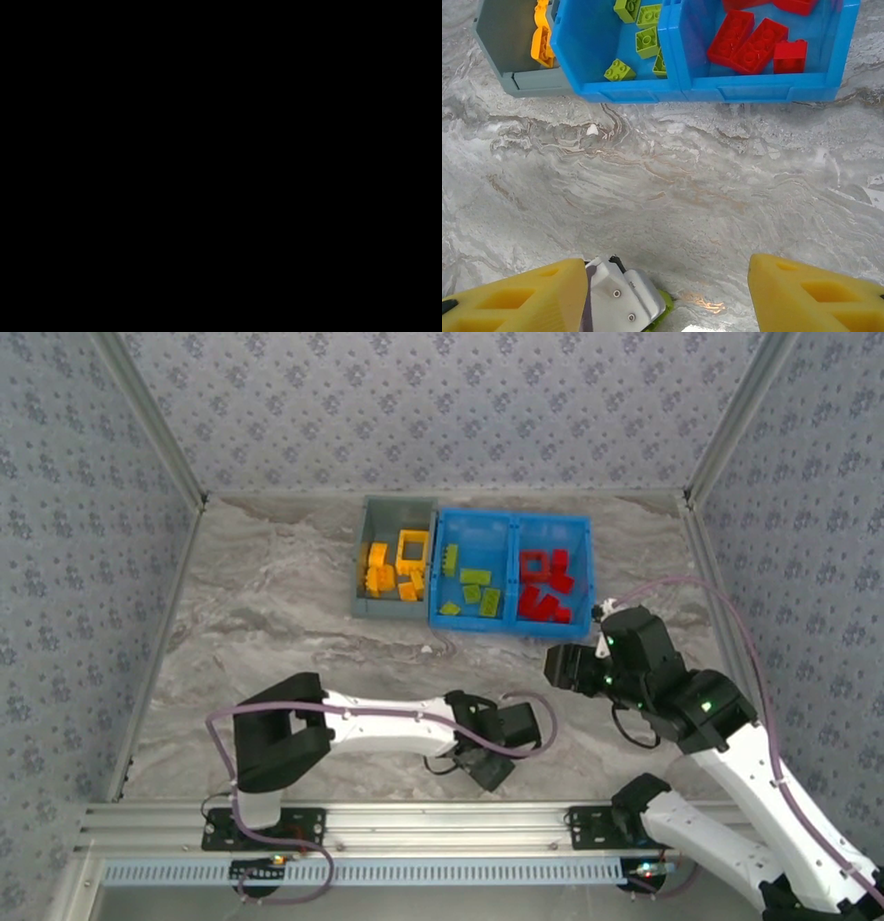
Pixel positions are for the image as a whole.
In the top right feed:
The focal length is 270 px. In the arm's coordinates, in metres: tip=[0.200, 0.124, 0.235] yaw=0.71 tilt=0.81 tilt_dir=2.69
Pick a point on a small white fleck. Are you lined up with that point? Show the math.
Small white fleck: at (592, 128)
Going straight down, the gripper lands at: (746, 250)
Error right in the picture ≈ -0.206 m
Error up in the picture ≈ 0.177 m
Picture right, in the arm's axes = (cos(yaw), sin(yaw)) = (cos(0.71), sin(0.71)) = (0.758, 0.652)
Picture up, in the arm's axes = (-sin(yaw), cos(yaw)) = (-0.652, 0.758)
Move = error right × picture right + error up × picture up = -0.206 × (0.758, 0.652) + 0.177 × (-0.652, 0.758) = (-0.272, 0.000) m
Target = tip + move = (0.200, 0.124) + (-0.272, 0.000) = (-0.072, 0.124) m
Length of the move = √((-0.272)² + 0.000²) = 0.272 m
Lined up (within 0.02 m)? 0.272 ≥ 0.02, so no
